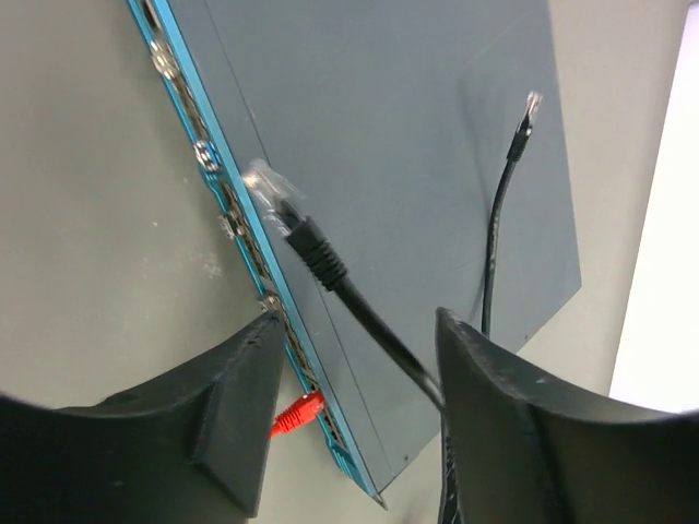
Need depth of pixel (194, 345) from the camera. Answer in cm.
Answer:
24 cm, roughly.
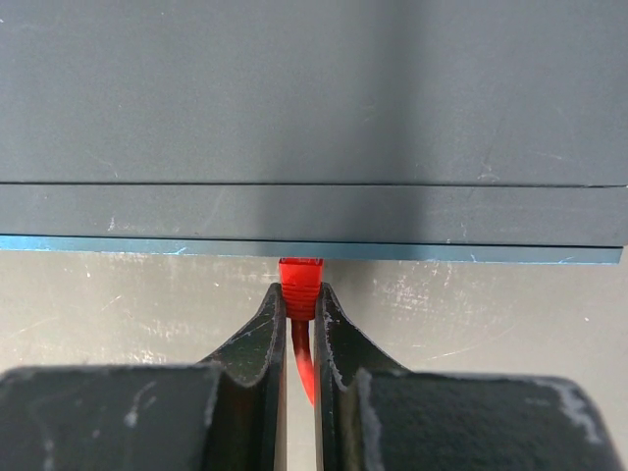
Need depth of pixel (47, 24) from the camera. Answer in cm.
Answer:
9 cm, roughly.
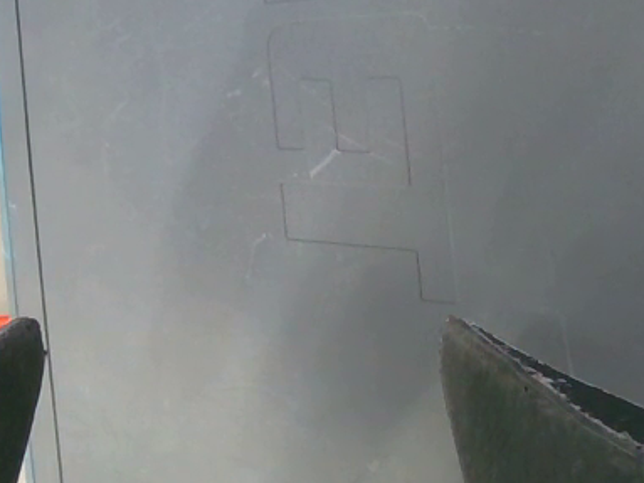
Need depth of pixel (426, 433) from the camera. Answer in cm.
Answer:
18 cm, roughly.
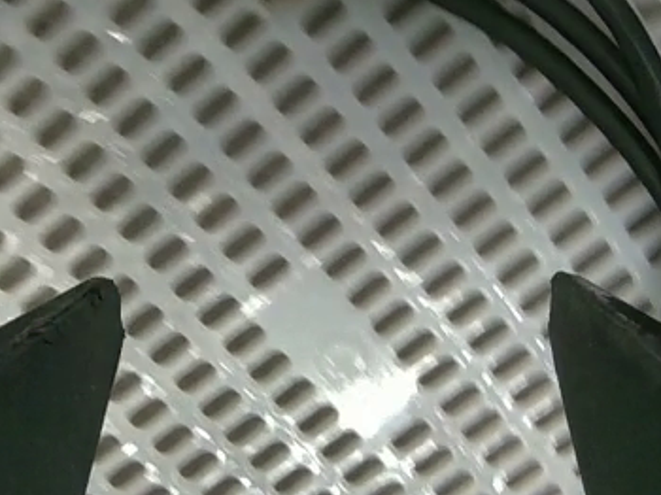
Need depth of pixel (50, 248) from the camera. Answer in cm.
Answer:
18 cm, roughly.
